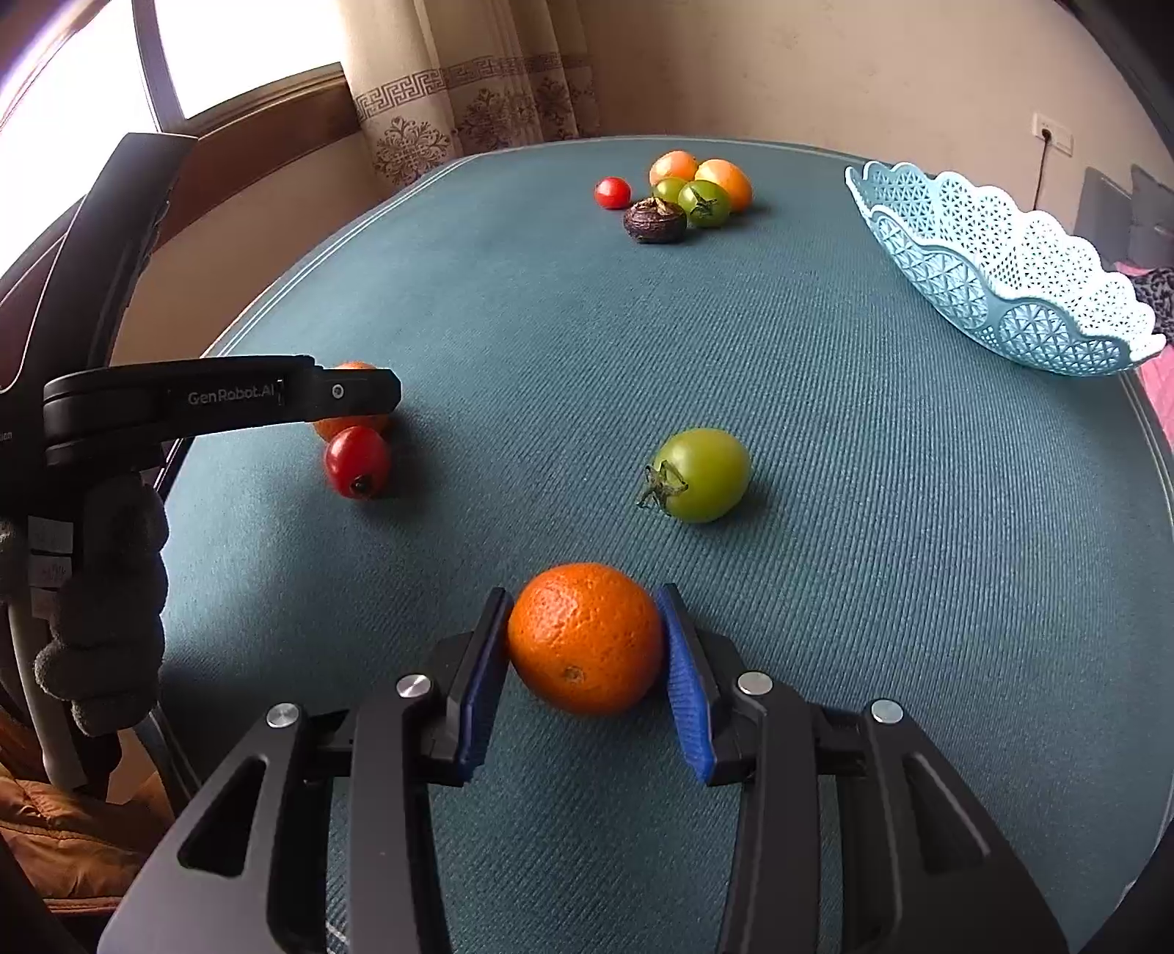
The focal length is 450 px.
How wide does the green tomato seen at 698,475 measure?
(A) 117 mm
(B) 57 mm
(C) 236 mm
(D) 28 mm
(D) 28 mm
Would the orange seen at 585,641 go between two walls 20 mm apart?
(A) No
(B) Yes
(A) No
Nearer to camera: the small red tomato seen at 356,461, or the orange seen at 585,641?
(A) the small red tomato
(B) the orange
(B) the orange
